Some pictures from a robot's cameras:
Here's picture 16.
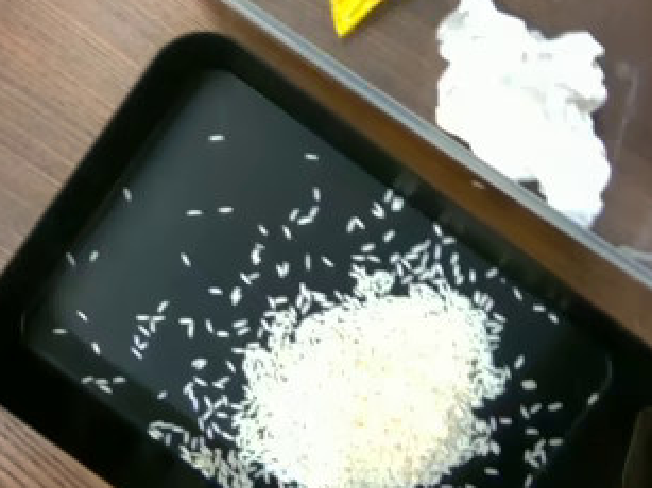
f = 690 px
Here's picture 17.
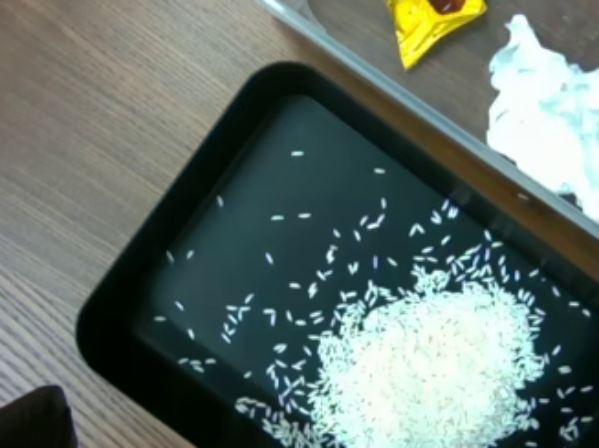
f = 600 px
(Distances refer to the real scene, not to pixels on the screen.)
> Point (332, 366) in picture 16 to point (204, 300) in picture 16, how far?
Looks like 6.9 cm.
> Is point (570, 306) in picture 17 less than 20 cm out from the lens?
nope
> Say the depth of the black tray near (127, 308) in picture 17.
Looks like 35.0 cm.
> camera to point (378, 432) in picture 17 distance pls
Depth: 33.6 cm.
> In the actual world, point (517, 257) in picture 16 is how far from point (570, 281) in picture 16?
approx 3.0 cm
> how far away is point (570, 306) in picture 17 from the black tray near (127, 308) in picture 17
The distance is about 24.9 cm.
